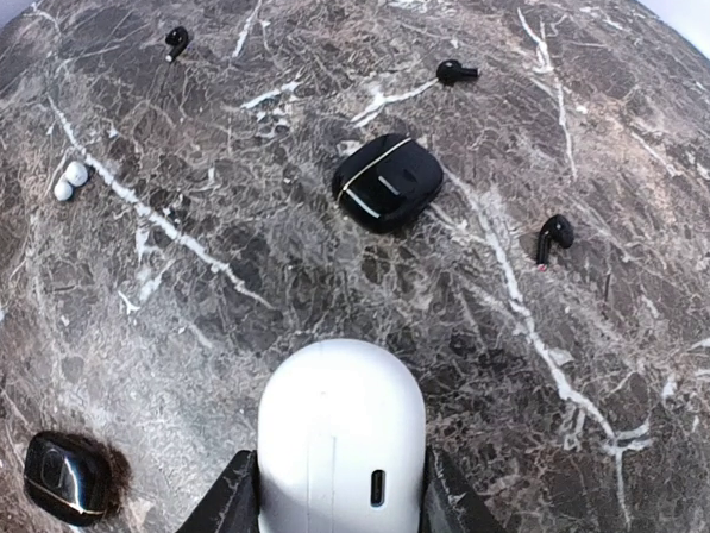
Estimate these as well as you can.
Q: What depth does the camera see the white case at column 340, row 436 at?
A: Roughly 81 millimetres.
Q: Which of these is closer to the viewer: the spot at pixel column 145, row 86 or the spot at pixel column 195, row 292?
A: The spot at pixel column 195, row 292.
Q: Does the spot at pixel column 22, row 288 fall at a range of less than 140 millimetres from the camera?
A: No.
Q: How far from the camera would you say the spot at pixel column 515, row 512 is?
A: Depth: 156 millimetres.
Q: From the camera, how far is the spot at pixel column 584, row 402?
A: The camera is 172 millimetres from the spot at pixel column 584, row 402.
Q: Can you tell how far the spot at pixel column 121, row 528 is from the camera?
A: Its depth is about 153 millimetres.
Q: Estimate, in the real 3D scene, the distance from the spot at pixel column 195, row 292 to the white case at column 340, row 436.
A: It comes to 141 millimetres.
